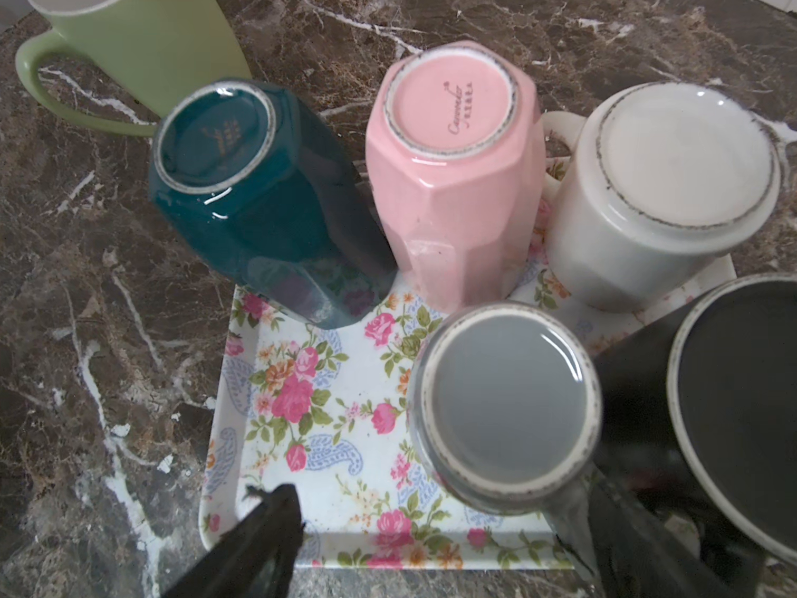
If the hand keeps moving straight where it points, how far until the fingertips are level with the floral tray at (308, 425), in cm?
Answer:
Approx. 9.3 centimetres.
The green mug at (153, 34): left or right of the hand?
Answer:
Left, I think.
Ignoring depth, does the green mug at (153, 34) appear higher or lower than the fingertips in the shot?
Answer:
In the shot, the green mug at (153, 34) appears higher than the fingertips.
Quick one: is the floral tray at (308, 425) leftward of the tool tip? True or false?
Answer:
true
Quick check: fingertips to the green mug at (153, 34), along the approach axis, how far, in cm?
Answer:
About 17.6 centimetres along the axis.
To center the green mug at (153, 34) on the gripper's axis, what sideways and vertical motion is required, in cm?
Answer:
To center the green mug at (153, 34) on the tool axis, the gripper moves 15.9 centimetres to the left and 12.1 centimetres up.
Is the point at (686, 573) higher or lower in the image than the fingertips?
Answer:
In the image, the point at (686, 573) appears lower than the fingertips.
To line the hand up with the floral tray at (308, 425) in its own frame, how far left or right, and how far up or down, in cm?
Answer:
It's 7.9 centimetres to the left and 6.8 centimetres down in the gripper's frame.
